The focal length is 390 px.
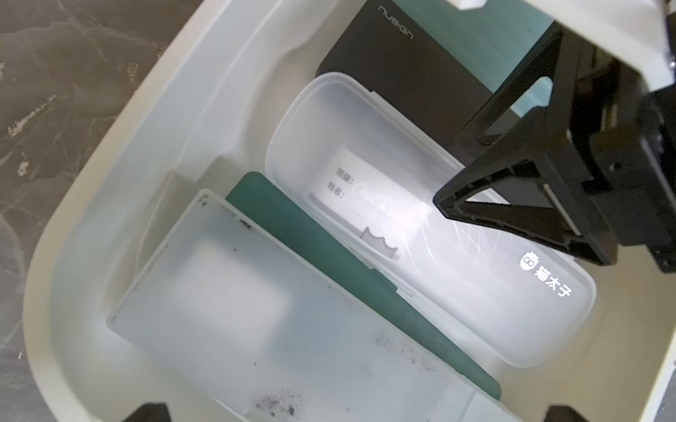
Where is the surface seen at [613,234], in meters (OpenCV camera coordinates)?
(0.108, 0.009, 0.150)

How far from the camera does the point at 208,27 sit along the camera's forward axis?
162 mm

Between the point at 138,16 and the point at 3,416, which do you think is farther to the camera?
the point at 138,16

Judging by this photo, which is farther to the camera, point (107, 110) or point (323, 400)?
point (107, 110)

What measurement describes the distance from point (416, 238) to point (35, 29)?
0.246 meters

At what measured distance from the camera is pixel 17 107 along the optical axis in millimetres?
217

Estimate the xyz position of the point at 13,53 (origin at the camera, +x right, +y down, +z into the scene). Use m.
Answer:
(-0.177, -0.081, 0.218)

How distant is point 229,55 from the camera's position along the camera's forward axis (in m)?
0.196

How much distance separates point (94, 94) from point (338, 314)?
17.9 centimetres

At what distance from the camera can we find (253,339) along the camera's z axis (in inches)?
7.27

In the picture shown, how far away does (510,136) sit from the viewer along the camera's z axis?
0.160 m

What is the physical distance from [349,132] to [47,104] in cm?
16.9

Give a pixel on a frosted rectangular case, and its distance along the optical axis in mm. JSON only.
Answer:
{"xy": [301, 370], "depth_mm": 188}

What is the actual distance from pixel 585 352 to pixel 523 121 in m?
0.166

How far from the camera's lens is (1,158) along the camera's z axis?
213mm

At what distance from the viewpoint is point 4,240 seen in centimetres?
21.1

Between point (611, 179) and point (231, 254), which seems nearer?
point (611, 179)

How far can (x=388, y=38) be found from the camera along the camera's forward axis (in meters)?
0.241
